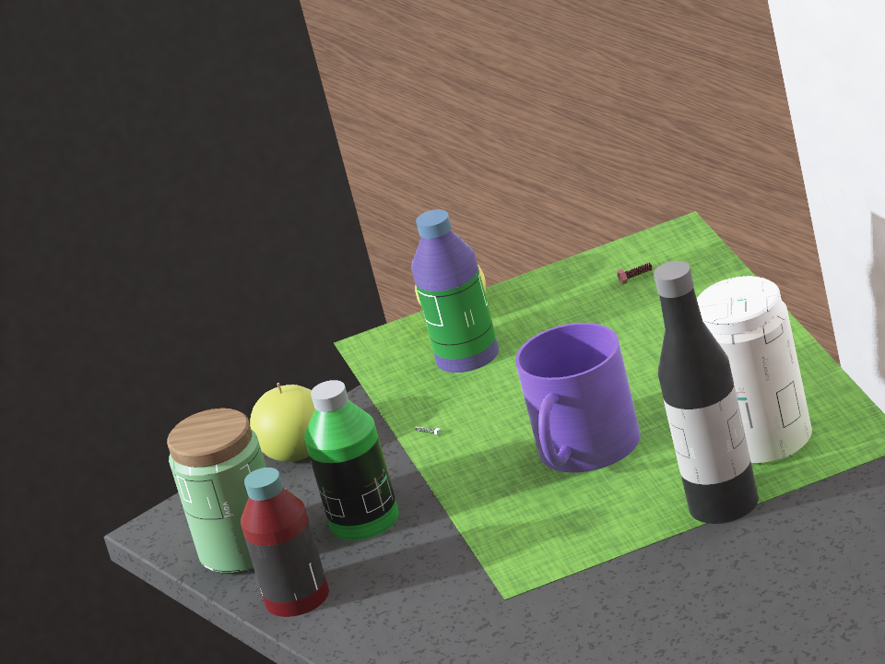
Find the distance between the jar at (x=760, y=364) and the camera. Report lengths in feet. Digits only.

10.2

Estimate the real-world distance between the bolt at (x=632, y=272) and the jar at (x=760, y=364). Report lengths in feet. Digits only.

1.3

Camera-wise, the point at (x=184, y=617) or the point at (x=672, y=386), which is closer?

point at (x=672, y=386)

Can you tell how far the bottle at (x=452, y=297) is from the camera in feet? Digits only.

11.1

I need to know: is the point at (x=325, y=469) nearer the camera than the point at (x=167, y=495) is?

yes

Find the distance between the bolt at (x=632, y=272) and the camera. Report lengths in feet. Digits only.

11.4

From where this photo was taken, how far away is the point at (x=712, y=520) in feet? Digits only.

10.2

